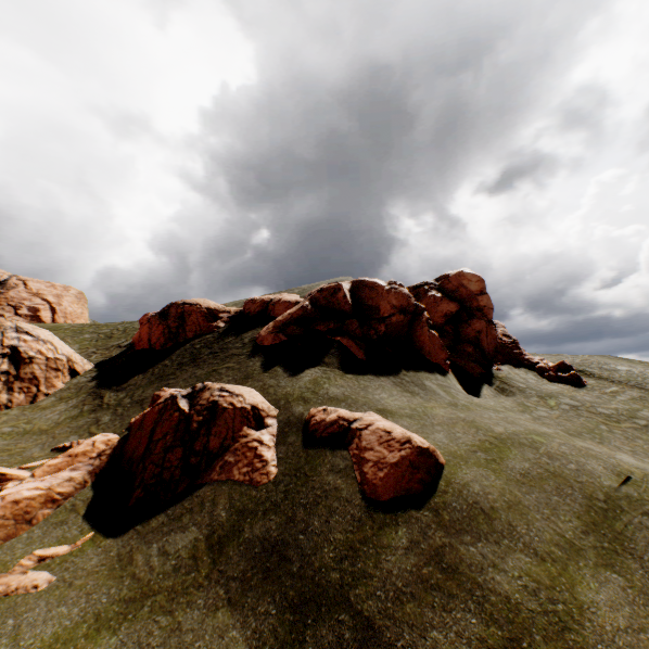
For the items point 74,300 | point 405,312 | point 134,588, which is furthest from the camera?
point 74,300

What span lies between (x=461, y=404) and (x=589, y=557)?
853cm

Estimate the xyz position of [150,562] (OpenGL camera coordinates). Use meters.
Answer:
(-4.63, -6.36, -9.17)

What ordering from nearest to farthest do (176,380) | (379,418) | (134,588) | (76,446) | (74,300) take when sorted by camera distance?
1. (134,588)
2. (379,418)
3. (76,446)
4. (176,380)
5. (74,300)

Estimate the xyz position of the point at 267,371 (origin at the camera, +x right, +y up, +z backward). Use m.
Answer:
(-2.77, -2.35, -16.96)

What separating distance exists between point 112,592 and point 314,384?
9.29 m

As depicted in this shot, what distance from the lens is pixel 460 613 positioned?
7.05 meters

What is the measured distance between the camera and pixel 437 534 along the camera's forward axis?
28.0 ft

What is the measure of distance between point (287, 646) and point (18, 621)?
6271 mm

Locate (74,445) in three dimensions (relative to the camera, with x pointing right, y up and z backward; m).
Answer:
(-10.76, -5.25, -14.99)

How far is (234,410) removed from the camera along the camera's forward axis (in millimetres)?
13212

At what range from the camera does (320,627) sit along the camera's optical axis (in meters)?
7.11

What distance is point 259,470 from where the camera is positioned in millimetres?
11326

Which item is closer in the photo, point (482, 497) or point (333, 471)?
point (482, 497)

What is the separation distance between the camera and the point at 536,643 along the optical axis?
6.58 metres

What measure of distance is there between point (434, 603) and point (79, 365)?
81.5 feet

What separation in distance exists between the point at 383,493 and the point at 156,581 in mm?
6222

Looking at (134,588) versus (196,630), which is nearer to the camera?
(196,630)

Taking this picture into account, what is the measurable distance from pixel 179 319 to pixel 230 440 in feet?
48.3

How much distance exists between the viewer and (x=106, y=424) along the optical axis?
55.1 ft

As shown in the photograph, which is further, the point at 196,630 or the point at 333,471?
the point at 333,471

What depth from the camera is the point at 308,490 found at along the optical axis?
33.9 feet

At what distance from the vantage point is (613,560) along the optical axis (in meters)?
8.60
